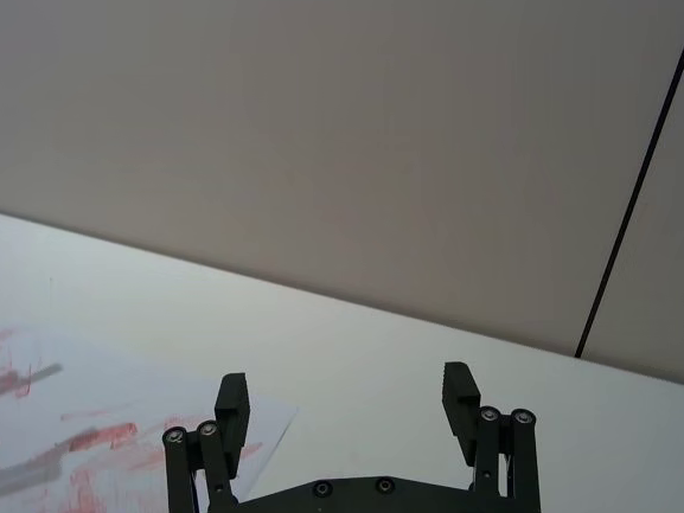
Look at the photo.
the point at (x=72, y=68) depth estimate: 18.1 inches.
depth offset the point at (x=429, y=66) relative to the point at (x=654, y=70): 1.9 inches.
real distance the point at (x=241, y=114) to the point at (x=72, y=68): 7.7 inches.
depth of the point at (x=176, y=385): 14.0 inches.
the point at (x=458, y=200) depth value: 14.9 inches.
